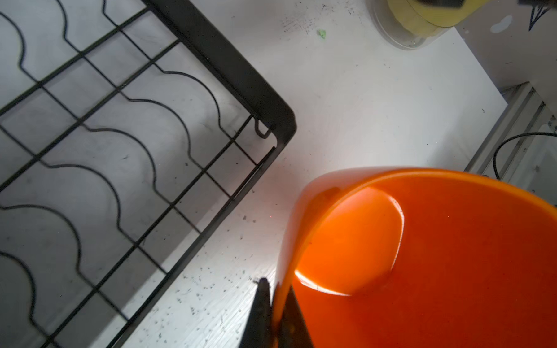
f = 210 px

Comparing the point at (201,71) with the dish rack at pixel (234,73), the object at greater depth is the point at (201,71).
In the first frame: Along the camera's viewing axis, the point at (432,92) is 301 mm out.
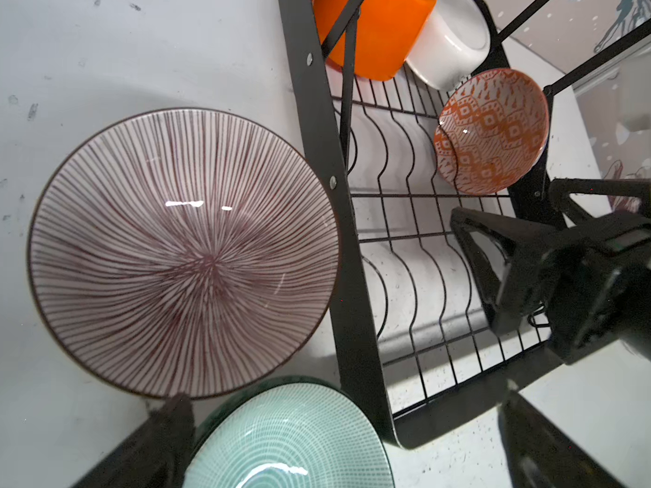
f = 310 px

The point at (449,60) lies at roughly 322 mm from the camera.
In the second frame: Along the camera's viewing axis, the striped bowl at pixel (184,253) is 171 mm out.
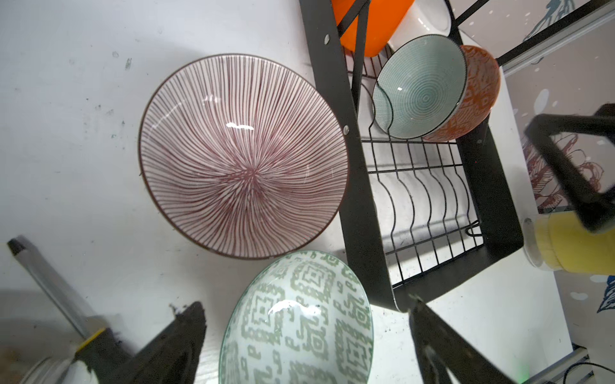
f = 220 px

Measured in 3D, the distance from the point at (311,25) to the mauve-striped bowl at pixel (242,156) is 183 mm.
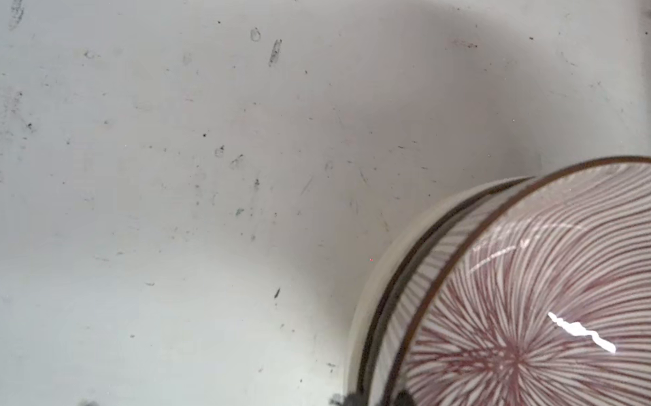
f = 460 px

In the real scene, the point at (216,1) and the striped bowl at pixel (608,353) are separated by 188 mm, point to point.
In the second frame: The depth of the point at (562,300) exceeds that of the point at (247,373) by 28 mm.
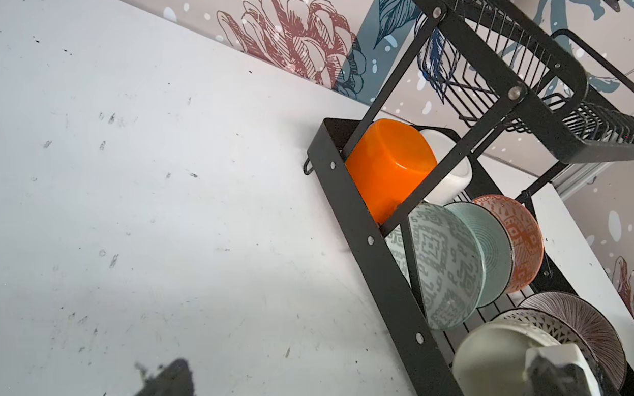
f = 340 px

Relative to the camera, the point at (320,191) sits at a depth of 443 mm.
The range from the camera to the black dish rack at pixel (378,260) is 359 mm.
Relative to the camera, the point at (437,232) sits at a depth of 375 mm.
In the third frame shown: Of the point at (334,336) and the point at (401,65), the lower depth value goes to the point at (334,336).
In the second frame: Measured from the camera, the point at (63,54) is 212 mm away.
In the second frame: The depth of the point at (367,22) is 255 mm.
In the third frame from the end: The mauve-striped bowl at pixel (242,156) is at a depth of 165 mm.
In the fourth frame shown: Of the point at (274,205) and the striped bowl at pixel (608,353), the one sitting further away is the point at (274,205).
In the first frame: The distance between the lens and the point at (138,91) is 172 mm.
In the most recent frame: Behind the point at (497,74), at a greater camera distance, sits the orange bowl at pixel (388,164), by 166 mm.
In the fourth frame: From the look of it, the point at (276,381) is 187 mm from the camera.
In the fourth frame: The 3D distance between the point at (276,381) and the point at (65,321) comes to 78 mm.
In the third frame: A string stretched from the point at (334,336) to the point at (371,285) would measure 51 mm.
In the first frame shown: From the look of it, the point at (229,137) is 196 mm from the camera.
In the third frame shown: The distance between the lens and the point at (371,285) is 192 mm.
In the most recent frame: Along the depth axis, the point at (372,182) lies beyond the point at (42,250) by 96 mm.
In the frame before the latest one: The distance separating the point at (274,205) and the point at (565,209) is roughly 110 mm.
